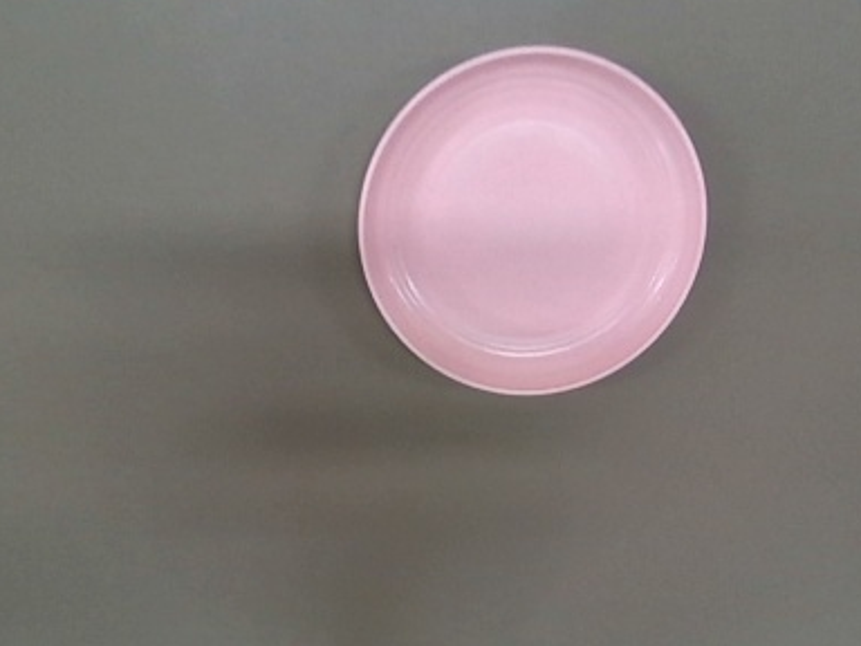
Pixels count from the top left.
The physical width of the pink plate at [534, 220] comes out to 199 millimeters.
